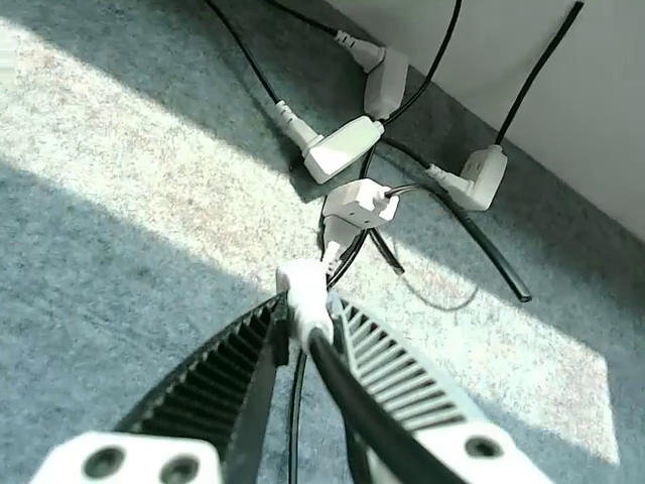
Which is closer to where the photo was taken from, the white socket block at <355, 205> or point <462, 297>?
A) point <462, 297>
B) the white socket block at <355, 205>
B) the white socket block at <355, 205>

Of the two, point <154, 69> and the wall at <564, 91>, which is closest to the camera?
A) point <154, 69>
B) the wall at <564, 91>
A) point <154, 69>

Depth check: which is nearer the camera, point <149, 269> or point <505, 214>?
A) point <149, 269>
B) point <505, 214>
A) point <149, 269>

